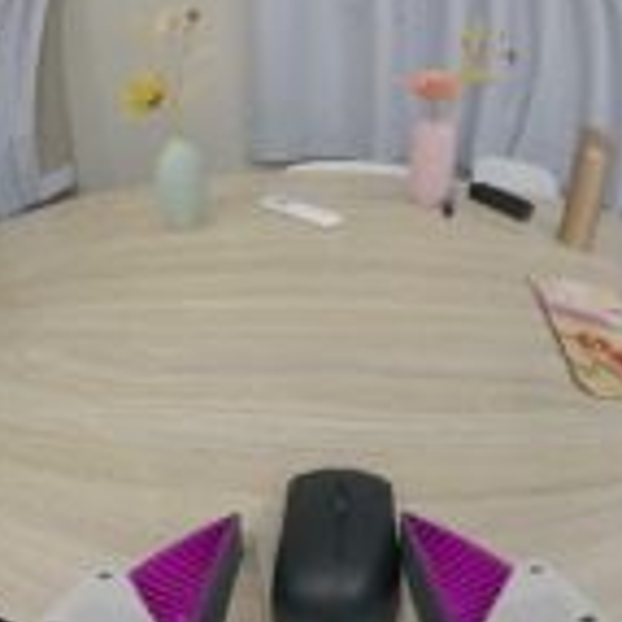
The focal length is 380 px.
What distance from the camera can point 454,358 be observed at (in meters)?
0.292

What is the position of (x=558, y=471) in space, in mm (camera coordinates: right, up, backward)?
(168, -101, -199)

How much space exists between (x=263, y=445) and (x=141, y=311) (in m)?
0.211

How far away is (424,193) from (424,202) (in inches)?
0.62

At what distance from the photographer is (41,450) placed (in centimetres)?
21.7

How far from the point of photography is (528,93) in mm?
920

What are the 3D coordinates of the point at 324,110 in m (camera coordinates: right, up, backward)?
(0.034, 0.607, -1.029)

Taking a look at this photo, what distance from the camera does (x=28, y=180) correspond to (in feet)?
3.019

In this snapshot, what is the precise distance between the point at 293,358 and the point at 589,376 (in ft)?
0.861

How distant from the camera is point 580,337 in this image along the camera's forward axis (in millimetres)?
314

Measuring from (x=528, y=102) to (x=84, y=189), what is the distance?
1.538 metres

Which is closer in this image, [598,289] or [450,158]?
[598,289]

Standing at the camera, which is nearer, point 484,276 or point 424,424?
point 424,424

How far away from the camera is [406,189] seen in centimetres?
68.0

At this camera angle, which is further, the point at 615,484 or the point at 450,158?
the point at 450,158

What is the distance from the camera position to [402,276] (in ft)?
1.314

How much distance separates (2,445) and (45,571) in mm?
129

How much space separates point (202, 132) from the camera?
3.588 ft

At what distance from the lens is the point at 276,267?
417mm

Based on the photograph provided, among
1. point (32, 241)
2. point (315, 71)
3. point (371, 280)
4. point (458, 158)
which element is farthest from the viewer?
point (458, 158)

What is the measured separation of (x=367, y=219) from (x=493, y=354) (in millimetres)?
300

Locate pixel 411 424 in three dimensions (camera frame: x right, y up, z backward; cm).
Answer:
(6.7, -7.4, -23.9)

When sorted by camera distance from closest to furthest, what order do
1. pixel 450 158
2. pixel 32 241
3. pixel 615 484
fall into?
pixel 615 484 → pixel 450 158 → pixel 32 241
